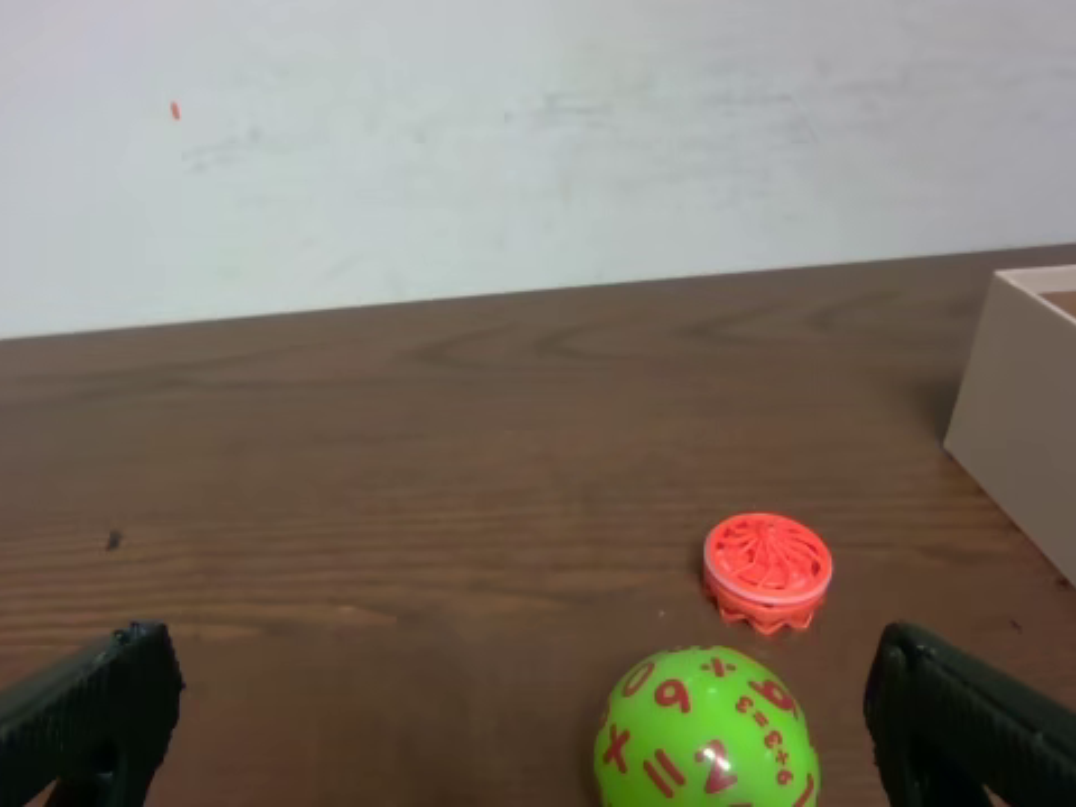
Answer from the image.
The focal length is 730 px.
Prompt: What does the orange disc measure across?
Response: approx. 5.0 cm

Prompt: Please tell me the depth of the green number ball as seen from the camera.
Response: approx. 19.8 cm

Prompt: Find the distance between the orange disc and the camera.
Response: approx. 29.9 cm

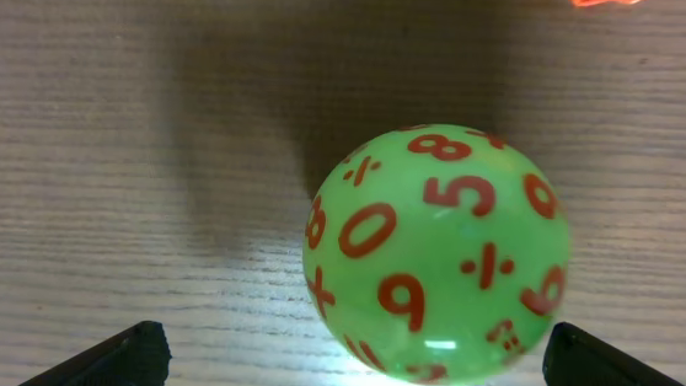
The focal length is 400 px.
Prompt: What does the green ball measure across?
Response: approx. 5.7 cm

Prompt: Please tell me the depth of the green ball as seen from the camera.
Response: approx. 7.5 cm

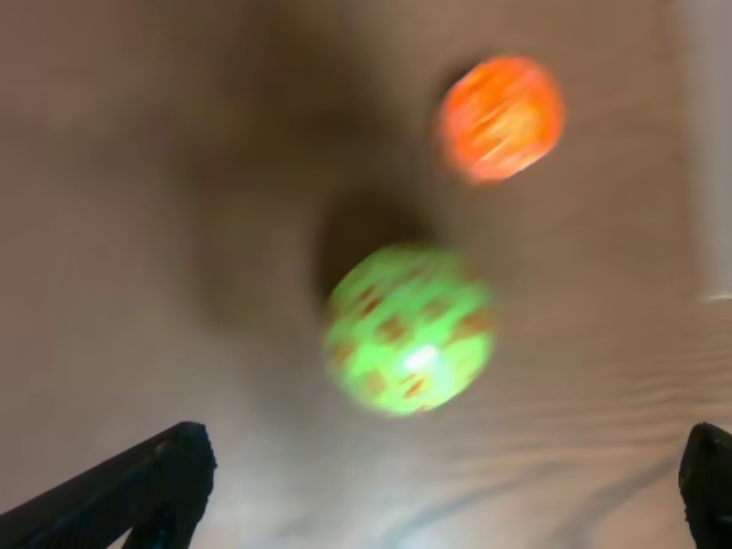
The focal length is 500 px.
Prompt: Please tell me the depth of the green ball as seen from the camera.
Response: approx. 16.8 cm

